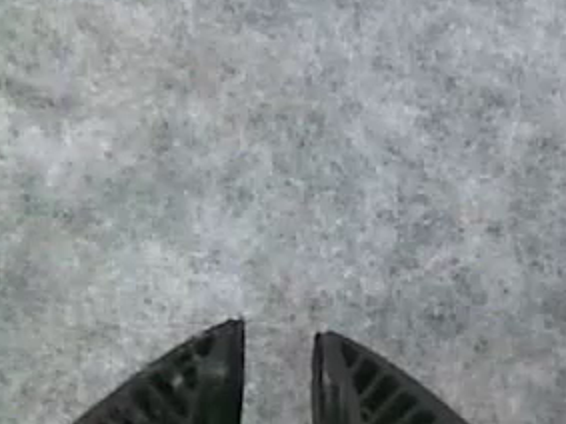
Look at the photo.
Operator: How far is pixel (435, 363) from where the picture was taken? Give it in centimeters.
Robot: approx. 14.5 cm
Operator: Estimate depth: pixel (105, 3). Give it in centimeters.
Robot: approx. 15.2 cm
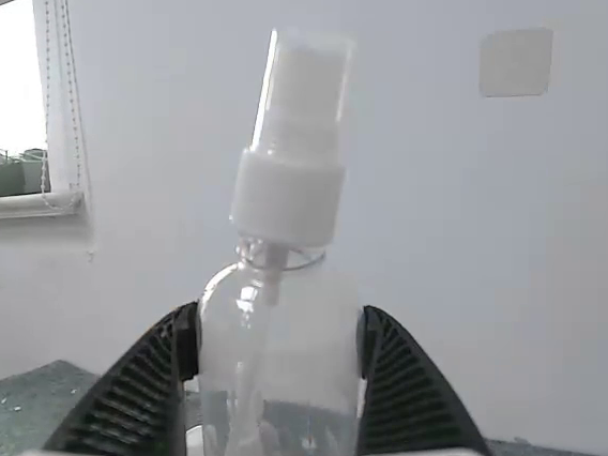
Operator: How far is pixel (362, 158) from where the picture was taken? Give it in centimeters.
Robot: approx. 50.5 cm
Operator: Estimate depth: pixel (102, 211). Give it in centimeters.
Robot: approx. 66.4 cm
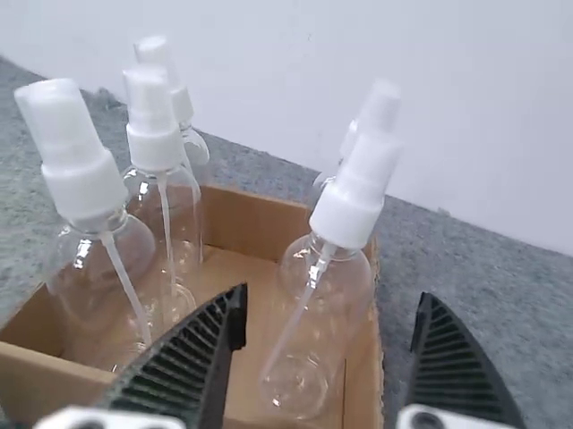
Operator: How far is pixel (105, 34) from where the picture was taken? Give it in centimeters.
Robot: approx. 43.1 cm
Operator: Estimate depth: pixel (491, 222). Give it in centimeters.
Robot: approx. 37.9 cm
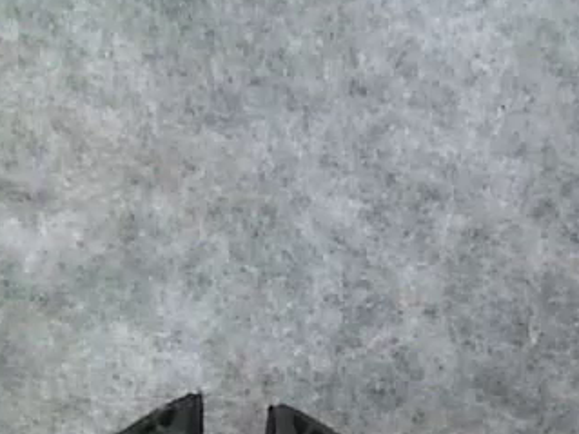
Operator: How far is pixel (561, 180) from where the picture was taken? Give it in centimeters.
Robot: approx. 15.6 cm
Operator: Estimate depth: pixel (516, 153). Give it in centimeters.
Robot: approx. 15.7 cm
